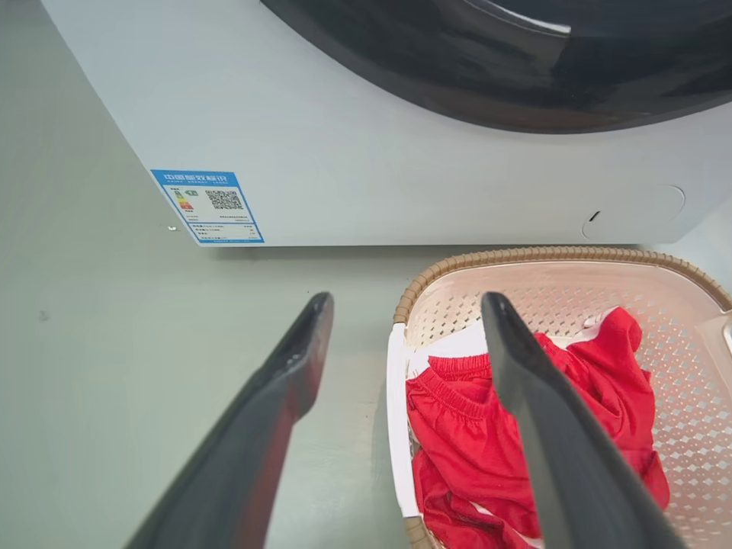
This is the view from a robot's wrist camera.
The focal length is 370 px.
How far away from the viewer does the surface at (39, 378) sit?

Around 39.1 cm.

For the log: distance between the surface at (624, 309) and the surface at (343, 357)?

Around 29.2 cm.

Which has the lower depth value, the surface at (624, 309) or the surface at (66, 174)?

The surface at (624, 309).

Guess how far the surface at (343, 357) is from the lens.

Around 40.4 cm.

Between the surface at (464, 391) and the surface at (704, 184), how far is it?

Around 32.1 cm.

